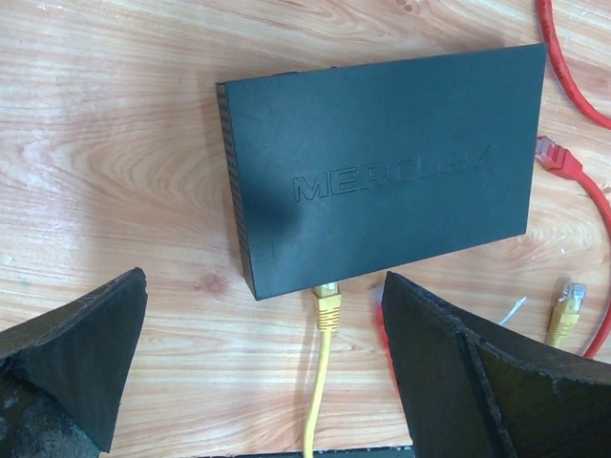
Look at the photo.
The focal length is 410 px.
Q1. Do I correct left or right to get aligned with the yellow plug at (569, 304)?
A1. Right.

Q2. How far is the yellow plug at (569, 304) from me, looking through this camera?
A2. 28.2 centimeters.

